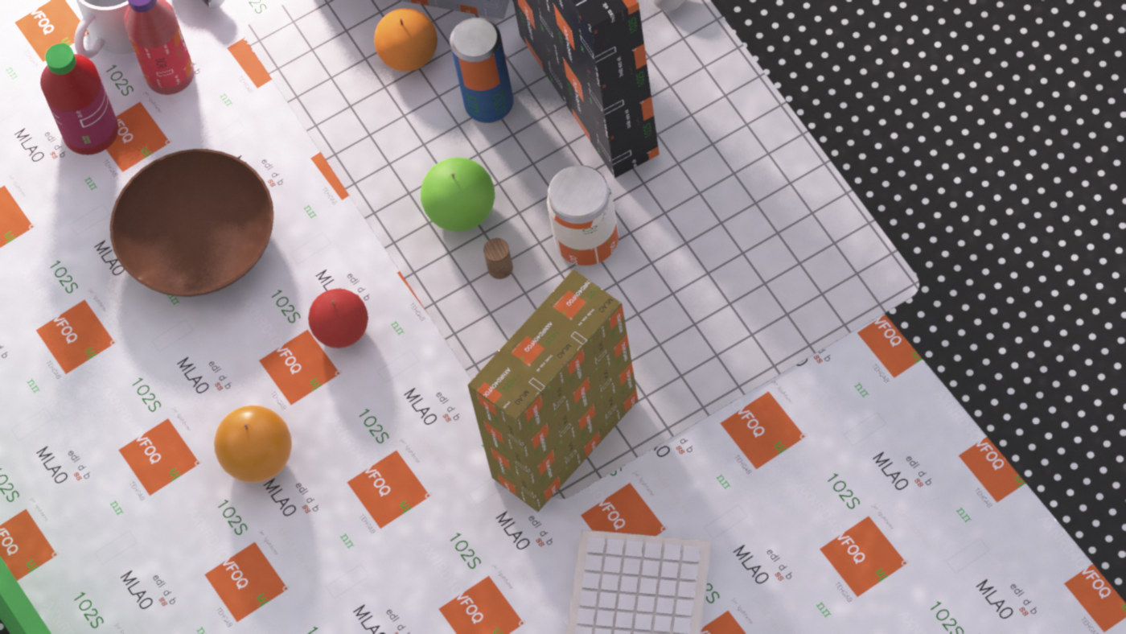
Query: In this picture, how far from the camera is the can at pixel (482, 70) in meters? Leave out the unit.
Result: 3.7
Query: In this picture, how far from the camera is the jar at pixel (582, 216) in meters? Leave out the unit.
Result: 3.6
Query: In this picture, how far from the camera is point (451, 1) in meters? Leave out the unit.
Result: 3.8
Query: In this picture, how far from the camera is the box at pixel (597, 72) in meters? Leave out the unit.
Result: 3.5
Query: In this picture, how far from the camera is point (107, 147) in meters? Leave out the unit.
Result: 3.8
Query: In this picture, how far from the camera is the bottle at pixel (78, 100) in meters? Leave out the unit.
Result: 3.7
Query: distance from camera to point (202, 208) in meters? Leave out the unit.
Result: 3.8
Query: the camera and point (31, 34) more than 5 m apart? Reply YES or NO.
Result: NO.
